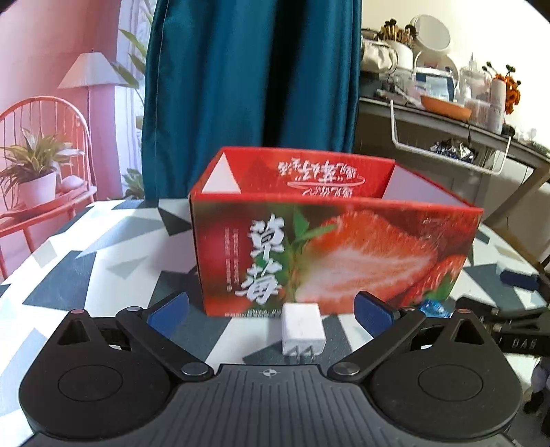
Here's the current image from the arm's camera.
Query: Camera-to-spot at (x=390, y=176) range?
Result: 41.9cm
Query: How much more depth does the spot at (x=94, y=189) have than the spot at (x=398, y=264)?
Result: 50.2cm
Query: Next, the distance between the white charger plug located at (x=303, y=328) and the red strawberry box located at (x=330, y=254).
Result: 6.9cm
